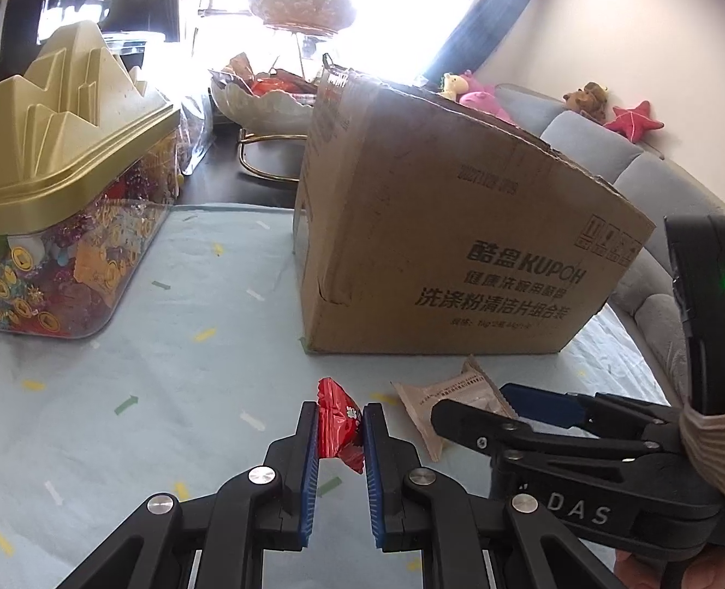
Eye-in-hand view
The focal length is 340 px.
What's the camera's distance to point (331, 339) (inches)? About 7.4in.
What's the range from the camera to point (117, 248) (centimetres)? I'd estimate 17.1cm.
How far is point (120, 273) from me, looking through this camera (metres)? Its depth is about 0.177m.
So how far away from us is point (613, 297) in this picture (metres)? I'd say 0.784m.
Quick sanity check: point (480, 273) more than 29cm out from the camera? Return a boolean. False
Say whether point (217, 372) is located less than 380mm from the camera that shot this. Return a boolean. True
